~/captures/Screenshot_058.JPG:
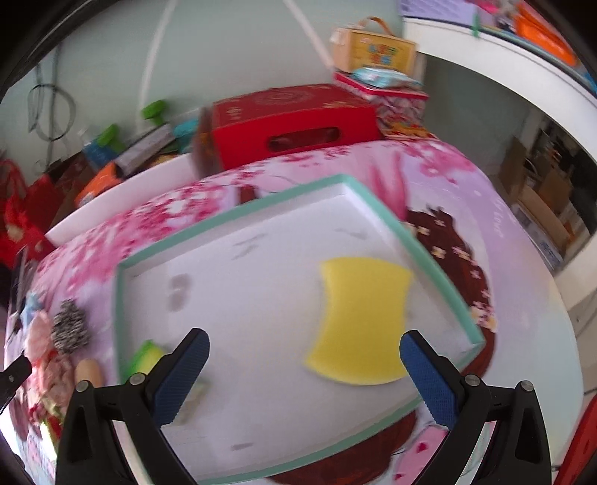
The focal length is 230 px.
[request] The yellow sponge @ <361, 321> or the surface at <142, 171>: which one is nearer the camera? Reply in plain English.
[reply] The yellow sponge @ <361, 321>, I think.
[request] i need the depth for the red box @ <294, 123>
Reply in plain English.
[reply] Maybe 0.374 m.
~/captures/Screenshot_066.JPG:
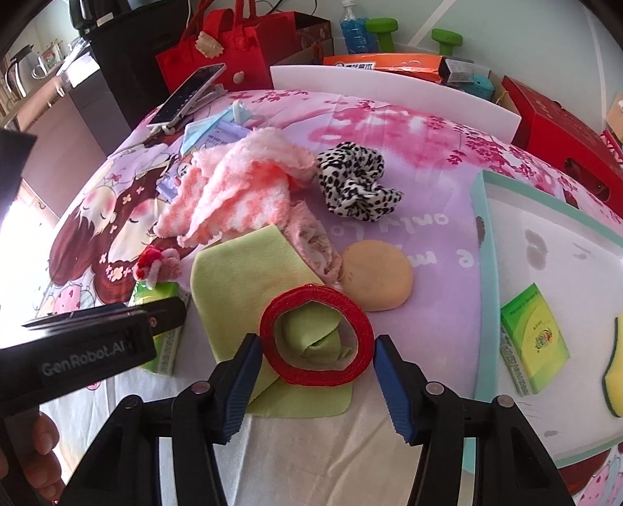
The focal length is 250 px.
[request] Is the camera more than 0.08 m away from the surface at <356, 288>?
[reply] Yes.
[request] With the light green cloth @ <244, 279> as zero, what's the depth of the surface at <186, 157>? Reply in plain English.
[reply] Around 0.096 m deeper.
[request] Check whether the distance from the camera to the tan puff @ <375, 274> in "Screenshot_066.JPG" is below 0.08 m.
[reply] No.
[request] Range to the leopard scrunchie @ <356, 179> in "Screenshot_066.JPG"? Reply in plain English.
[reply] The leopard scrunchie @ <356, 179> in "Screenshot_066.JPG" sits about 0.164 m away.
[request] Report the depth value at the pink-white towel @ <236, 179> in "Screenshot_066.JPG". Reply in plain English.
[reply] Roughly 0.152 m.
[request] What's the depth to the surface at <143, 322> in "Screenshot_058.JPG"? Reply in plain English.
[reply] Depth: 0.195 m.
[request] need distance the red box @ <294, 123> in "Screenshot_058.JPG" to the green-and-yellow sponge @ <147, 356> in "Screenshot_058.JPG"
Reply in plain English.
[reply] 0.425 m
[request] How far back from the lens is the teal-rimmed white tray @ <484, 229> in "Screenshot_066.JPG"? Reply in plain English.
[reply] I'd estimate 0.160 m.
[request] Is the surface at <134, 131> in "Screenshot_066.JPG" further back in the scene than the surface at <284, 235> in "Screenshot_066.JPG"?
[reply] Yes.
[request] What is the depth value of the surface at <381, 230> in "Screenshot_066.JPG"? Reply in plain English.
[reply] Looks like 0.190 m.
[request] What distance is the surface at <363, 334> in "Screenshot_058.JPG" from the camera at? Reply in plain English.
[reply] About 0.153 m from the camera.
